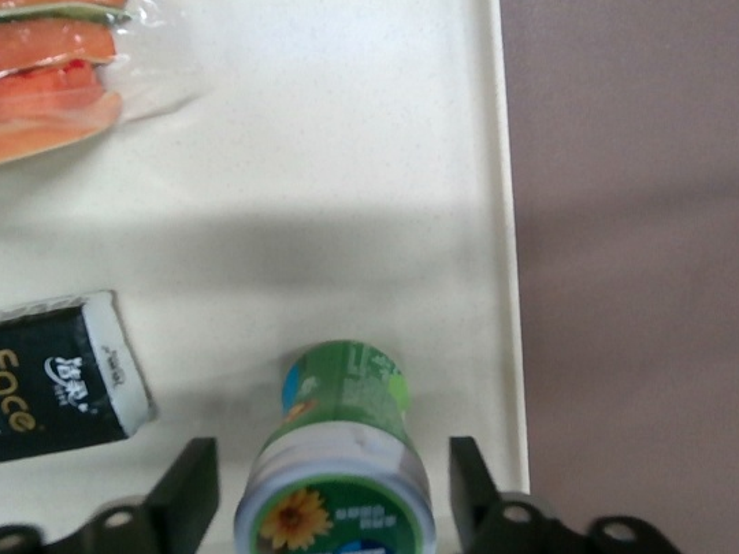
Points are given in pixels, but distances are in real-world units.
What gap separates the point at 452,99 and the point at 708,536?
232mm

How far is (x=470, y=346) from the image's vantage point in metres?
0.213

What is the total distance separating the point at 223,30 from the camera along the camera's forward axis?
0.595ft

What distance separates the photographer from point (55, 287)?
205 millimetres

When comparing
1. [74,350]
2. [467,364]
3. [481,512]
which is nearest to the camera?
[481,512]

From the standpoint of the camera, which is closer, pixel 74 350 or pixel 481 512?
pixel 481 512

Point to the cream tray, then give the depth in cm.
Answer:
[338, 162], 19.4 cm

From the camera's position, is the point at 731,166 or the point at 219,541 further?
the point at 219,541

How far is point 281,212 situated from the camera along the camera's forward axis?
199 mm

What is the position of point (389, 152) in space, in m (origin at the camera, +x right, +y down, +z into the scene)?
(0.007, -0.046, 0.193)

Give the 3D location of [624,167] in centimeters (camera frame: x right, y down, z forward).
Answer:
(9.6, -4.1, 19.8)

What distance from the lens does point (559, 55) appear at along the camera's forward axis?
0.613ft

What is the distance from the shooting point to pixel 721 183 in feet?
0.655

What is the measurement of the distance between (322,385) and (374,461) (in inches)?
1.87

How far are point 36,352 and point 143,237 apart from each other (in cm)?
5.4

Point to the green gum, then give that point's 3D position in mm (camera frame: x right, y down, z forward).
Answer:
[338, 491], at (-8, 54, 134)

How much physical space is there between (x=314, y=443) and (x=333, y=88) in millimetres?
121

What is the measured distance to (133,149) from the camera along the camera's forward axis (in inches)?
7.55

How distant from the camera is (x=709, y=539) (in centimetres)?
24.4
